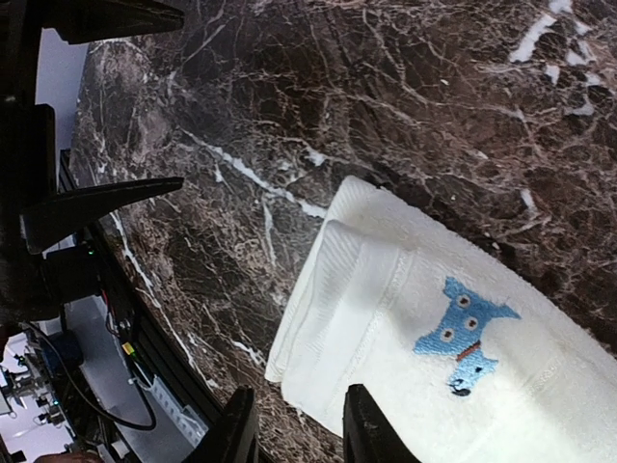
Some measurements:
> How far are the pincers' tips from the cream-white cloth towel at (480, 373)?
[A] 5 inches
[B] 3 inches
[B]
